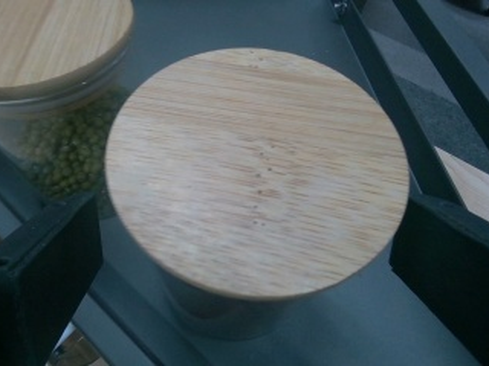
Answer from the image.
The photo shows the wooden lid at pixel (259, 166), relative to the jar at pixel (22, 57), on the right.
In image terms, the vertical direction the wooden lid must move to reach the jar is up.
